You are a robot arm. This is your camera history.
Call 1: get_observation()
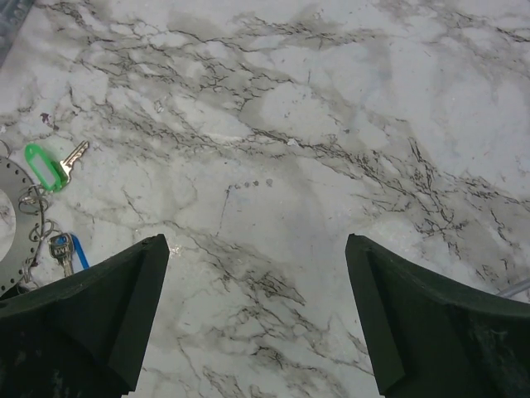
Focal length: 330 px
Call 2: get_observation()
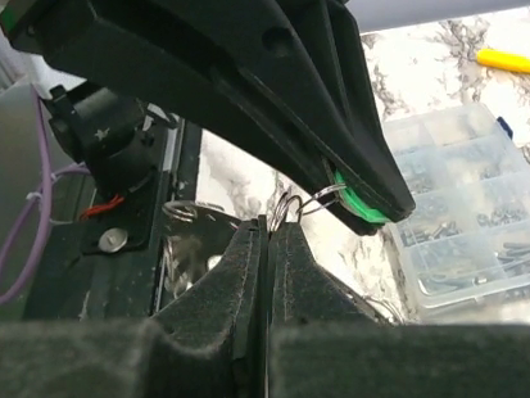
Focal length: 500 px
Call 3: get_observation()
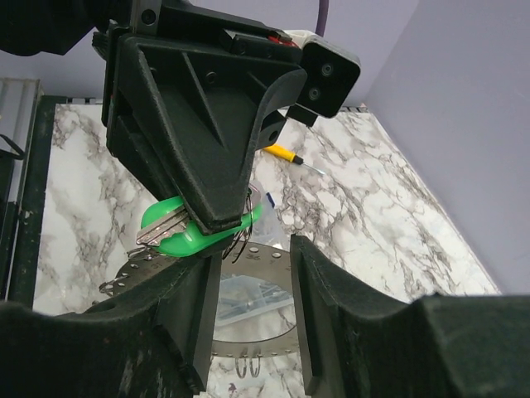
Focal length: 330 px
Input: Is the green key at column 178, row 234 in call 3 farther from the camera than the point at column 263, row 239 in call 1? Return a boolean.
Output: false
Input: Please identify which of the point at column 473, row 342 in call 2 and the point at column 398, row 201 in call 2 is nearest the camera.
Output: the point at column 473, row 342 in call 2
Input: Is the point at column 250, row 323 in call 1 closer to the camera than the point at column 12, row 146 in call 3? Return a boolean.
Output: true
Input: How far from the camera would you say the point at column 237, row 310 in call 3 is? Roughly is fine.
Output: about 16 inches
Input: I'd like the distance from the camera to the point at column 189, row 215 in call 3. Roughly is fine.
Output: about 4 inches
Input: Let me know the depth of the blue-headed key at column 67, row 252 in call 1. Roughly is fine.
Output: about 11 inches
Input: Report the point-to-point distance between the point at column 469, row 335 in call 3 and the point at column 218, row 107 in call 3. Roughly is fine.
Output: about 5 inches
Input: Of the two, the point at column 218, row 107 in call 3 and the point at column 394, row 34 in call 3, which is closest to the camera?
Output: the point at column 218, row 107 in call 3
